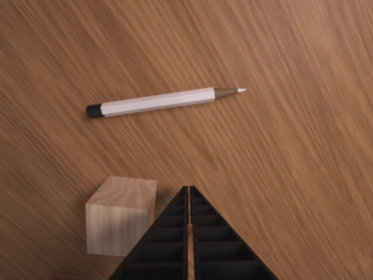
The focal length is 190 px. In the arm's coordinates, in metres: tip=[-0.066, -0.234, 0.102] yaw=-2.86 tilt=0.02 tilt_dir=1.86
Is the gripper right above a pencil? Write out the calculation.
Pencil: pixel (158, 102)
Going straight down, the gripper lands at: (188, 176)
Offset right in the picture ≈ -0.020 m
Offset up in the picture ≈ 0.062 m
Picture right, in the arm's axes = (cos(yaw), sin(yaw)) = (cos(-2.86), sin(-2.86)) = (-0.961, -0.278)
Picture up, in the arm's axes = (-sin(yaw), cos(yaw)) = (0.278, -0.961)
Move = offset right · picture right + offset up · picture up = -0.020 · (-0.961, -0.278) + 0.062 · (0.278, -0.961) = (0.036, -0.054) m
New position = tip + move = (-0.066, -0.234) + (0.036, -0.054) = (-0.030, -0.288) m
Length of the move = √(0.036² + (-0.054)²) = 0.065 m
Lined up (within 0.02 m)? 0.065 ≥ 0.02, so no
